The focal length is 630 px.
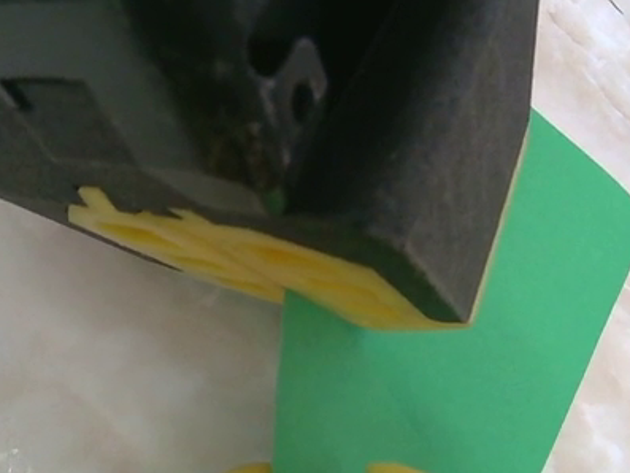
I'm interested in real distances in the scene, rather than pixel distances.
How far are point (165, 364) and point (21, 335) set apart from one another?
2.8 cm

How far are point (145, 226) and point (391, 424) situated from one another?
73 mm

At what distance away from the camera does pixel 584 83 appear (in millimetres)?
237

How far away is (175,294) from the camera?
0.436ft

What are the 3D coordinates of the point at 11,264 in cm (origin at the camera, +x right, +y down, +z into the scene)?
(-5.9, 0.5, 12.2)

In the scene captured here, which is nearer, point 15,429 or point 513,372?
point 15,429

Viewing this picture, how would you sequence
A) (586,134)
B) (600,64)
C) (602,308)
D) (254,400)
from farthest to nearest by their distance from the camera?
(600,64) > (586,134) > (602,308) > (254,400)

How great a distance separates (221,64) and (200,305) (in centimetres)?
10.2

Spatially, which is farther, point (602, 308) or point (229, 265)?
point (602, 308)

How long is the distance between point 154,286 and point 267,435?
3.9cm

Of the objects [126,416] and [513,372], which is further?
[513,372]

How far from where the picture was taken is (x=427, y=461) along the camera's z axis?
0.413ft

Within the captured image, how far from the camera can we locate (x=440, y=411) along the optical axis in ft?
0.432

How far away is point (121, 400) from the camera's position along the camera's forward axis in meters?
0.119

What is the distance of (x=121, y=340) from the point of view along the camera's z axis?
0.407ft

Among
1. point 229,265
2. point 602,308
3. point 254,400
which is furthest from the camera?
point 602,308

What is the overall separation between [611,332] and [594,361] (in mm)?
14

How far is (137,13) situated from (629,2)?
30.9 cm

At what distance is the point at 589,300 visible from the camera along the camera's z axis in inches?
6.38

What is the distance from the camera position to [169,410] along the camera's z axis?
0.122 metres

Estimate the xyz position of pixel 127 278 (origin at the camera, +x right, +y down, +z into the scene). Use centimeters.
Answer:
(-3.9, 0.9, 13.0)

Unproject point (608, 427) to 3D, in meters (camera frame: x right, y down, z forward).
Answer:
(0.080, 0.052, 0.166)

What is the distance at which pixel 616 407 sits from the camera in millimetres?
171
